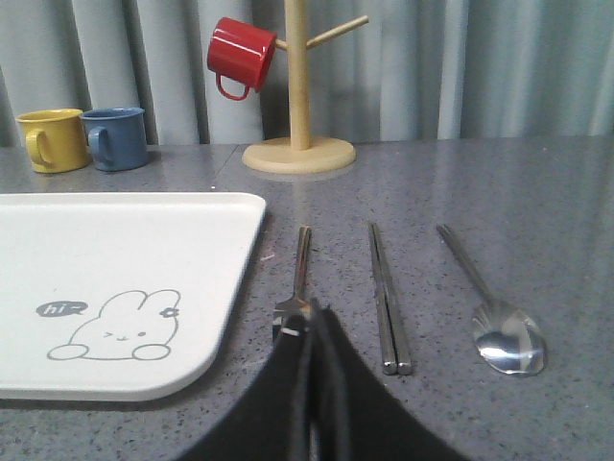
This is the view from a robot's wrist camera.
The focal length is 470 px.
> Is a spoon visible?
yes
